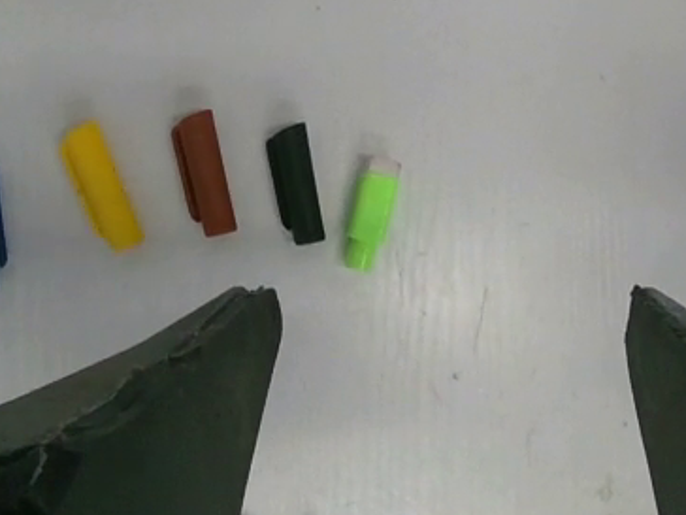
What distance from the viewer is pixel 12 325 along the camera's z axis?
253mm

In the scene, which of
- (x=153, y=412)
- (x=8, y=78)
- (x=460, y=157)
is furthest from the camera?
(x=460, y=157)

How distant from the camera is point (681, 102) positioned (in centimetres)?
29.3

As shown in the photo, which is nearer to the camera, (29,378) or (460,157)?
(29,378)

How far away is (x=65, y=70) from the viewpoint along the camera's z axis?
25.3 cm

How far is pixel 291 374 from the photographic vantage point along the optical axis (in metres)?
0.27

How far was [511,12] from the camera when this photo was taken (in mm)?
279

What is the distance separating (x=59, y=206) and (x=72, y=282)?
0.082 ft

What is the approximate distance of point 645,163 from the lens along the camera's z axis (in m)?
0.29

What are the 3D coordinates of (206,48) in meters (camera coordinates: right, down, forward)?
(-0.047, -0.072, 0.260)

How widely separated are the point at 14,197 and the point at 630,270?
0.23 metres

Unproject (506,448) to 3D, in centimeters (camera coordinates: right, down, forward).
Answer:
(6.3, 7.4, 28.4)

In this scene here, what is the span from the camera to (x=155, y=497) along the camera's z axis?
9.8 centimetres

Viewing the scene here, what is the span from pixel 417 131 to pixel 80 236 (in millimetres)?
121

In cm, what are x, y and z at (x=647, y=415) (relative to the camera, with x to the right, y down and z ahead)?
(5.5, 2.9, 12.9)

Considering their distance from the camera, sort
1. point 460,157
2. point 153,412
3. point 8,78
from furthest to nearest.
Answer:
point 460,157, point 8,78, point 153,412

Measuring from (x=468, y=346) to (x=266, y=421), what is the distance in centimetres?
7.8

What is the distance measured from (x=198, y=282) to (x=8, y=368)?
0.06 meters

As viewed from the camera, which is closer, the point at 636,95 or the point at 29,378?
the point at 29,378

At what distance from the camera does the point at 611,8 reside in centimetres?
28.6

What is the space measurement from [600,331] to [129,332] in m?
0.18

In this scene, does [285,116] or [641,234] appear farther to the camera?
[641,234]

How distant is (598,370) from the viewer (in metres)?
0.29
